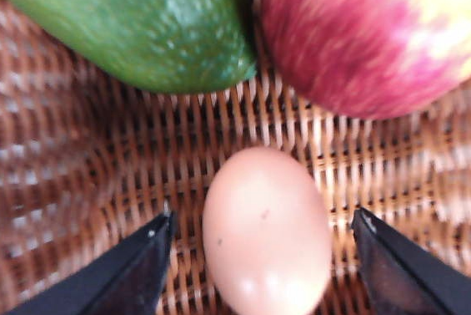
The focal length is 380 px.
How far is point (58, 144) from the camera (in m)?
0.128
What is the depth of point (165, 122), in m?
0.152
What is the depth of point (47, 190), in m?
0.122
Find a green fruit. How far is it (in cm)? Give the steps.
Pixel: (124, 6)
Opposite edges: (22, 11), (249, 11)
Size in pixels = 249 − 22 = 227 px
True size ≈ 6.2 cm
Depth = focal length × true size ÷ size in pixels = 380 × 6.2 ÷ 227 = 10.4 cm
